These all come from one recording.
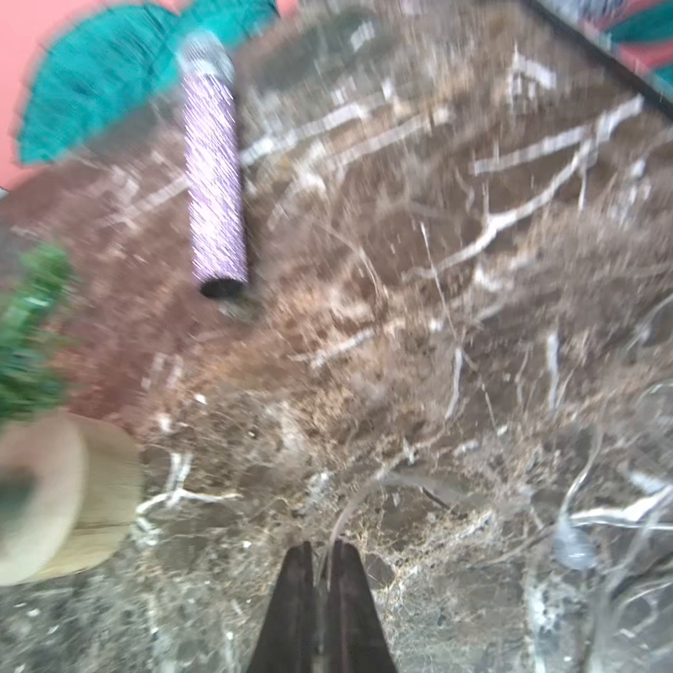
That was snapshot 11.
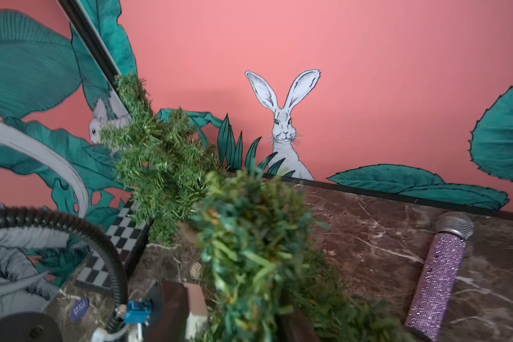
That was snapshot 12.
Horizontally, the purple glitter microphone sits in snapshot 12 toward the right.
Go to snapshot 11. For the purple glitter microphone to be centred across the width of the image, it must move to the right.
